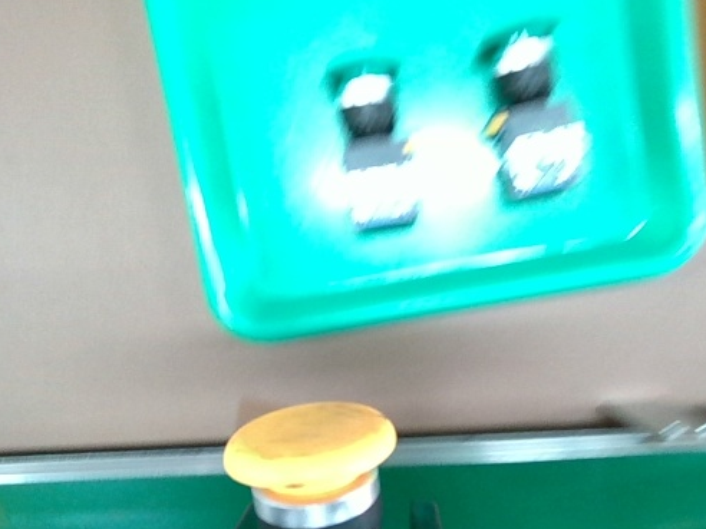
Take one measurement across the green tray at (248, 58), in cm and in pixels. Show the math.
Real span ≈ 25.3 cm
Edges: (181, 166), (699, 107)
Span in pixels = sqrt((699 - 181)^2 + (166 - 107)^2) = 521 px
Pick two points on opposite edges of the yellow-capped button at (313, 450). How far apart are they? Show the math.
Real span ≈ 4.0 cm
Edges: (226, 468), (395, 434)
Span in pixels = sqrt((395 - 226)^2 + (468 - 434)^2) = 172 px
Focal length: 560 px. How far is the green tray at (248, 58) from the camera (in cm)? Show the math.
Distance = focal length * real span / span in pixels = 560 * 25.3 / 521 = 27.2 cm
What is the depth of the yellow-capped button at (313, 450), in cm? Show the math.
Distance = focal length * real span / span in pixels = 560 * 4.0 / 172 = 13.0 cm
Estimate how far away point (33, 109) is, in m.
0.30
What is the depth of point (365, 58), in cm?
29.0
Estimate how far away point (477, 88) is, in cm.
28.9
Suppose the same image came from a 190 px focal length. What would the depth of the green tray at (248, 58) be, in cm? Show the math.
Distance = focal length * real span / span in pixels = 190 * 25.3 / 521 = 9.2 cm
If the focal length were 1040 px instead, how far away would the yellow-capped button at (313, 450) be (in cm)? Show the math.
Distance = focal length * real span / span in pixels = 1040 * 4.0 / 172 = 24.2 cm
